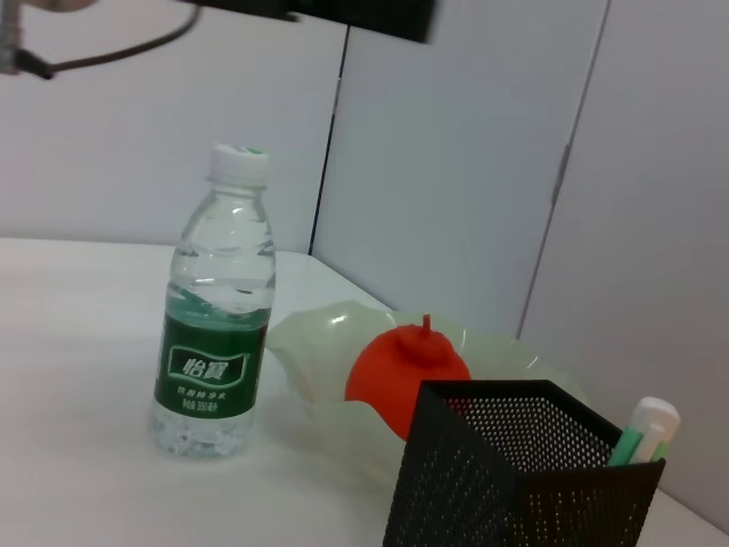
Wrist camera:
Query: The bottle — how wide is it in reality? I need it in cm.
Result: 5.8
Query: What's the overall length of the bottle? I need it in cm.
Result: 17.9
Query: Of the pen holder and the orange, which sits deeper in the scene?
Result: orange
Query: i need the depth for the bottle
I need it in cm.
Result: 37.8
